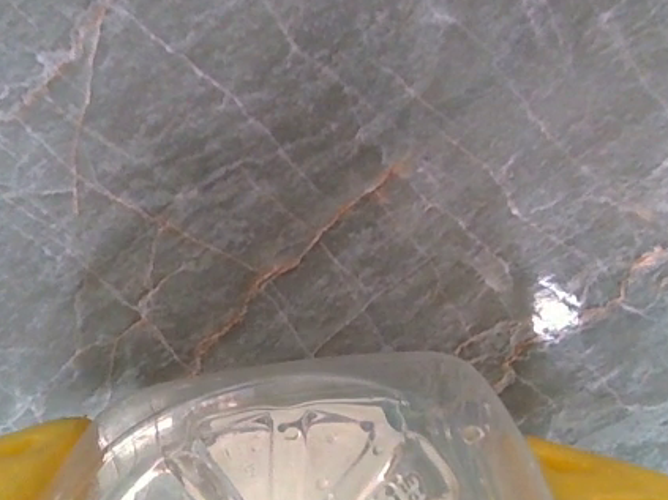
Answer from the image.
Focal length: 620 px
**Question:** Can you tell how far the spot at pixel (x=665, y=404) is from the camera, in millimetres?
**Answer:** 107 millimetres

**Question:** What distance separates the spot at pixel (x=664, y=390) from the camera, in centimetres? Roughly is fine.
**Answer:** 11 centimetres

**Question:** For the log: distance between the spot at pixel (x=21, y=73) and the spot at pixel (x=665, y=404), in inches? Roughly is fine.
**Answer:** 5 inches

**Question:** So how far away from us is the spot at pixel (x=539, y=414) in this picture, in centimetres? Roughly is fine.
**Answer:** 11 centimetres

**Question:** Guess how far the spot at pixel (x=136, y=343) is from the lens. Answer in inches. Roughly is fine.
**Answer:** 4 inches

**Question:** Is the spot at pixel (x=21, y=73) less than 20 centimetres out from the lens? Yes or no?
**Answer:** yes

